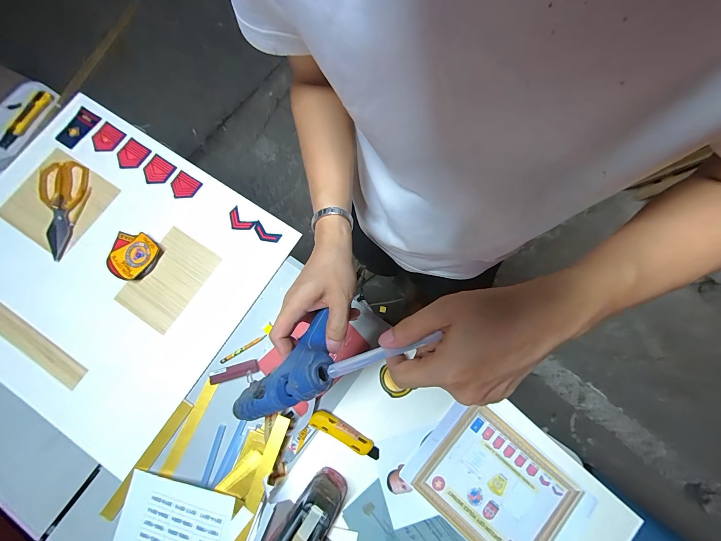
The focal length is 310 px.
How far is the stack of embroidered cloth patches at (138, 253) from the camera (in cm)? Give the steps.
Edge pixels: (145, 233), (122, 279)
Physical size across the view ≈ 11.1 cm
Apparent size = √((145 - 122)² + (279 - 233)²) = 51 px
Distance = focal length × physical size / apparent size = 310 × 11.1 / 51 = 67.5 cm
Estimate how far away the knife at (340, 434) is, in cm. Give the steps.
Edge pixels: (312, 414), (379, 453)
Physical size across the view ≈ 14.8 cm
Apparent size = √((379 - 312)² + (453 - 414)²) = 78 px
Distance = focal length × physical size / apparent size = 310 × 14.8 / 78 = 58.8 cm
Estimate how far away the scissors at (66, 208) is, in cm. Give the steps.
Edge pixels: (51, 163), (60, 260)
Physical size across the view ≈ 21.5 cm
Apparent size = √((60 - 51)² + (260 - 163)²) = 97 px
Distance = focal length × physical size / apparent size = 310 × 21.5 / 97 = 68.7 cm
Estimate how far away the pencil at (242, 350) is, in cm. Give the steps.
Edge pixels: (219, 363), (266, 334)
Physical size across the view ≈ 11.3 cm
Apparent size = √((266 - 219)² + (363 - 334)²) = 55 px
Distance = focal length × physical size / apparent size = 310 × 11.3 / 55 = 63.7 cm
